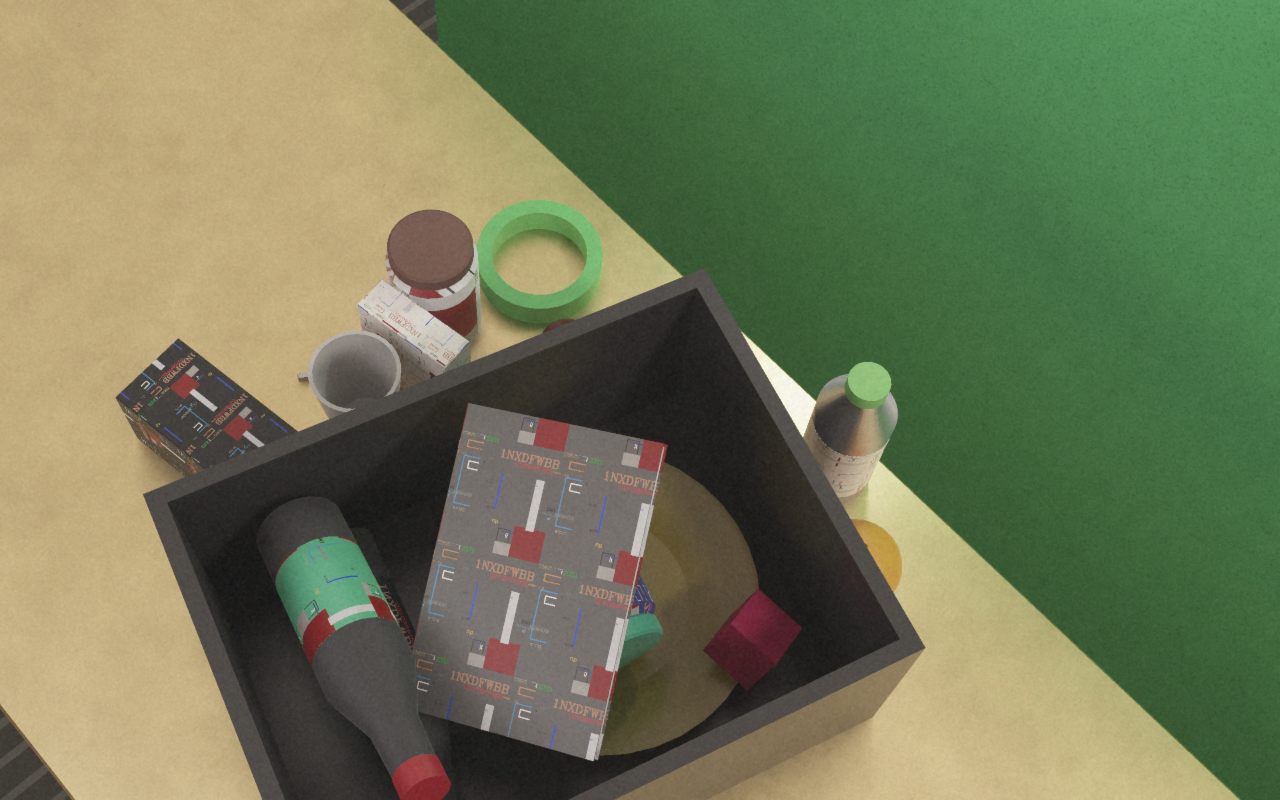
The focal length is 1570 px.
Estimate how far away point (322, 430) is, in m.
1.018
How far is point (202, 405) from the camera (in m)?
1.127
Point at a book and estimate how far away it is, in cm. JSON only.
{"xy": [535, 578], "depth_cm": 99.1}
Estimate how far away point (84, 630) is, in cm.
112.4
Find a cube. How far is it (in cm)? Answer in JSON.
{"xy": [752, 639], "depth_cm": 106.3}
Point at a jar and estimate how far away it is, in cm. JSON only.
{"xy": [437, 268], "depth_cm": 113.5}
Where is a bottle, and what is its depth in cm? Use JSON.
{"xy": [351, 637], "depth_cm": 97.1}
